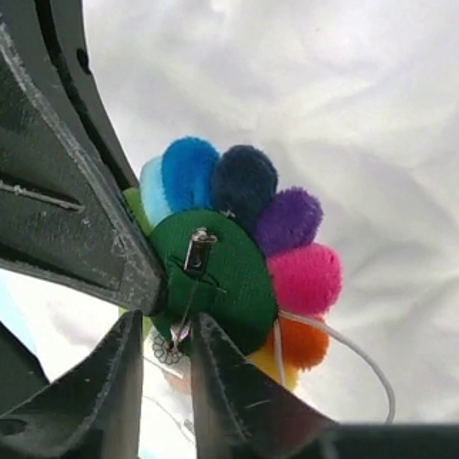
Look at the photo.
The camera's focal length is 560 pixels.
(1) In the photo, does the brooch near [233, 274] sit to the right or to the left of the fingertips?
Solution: right
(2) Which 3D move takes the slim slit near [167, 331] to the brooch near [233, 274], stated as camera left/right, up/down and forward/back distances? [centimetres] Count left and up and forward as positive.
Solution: (-1.7, 1.6, -1.4)
